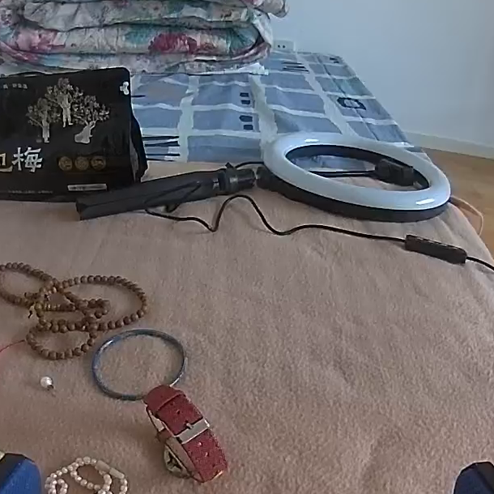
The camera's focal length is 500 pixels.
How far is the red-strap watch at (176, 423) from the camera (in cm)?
27.8
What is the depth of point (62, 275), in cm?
44.0
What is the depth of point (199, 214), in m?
0.540
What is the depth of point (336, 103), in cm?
99.9
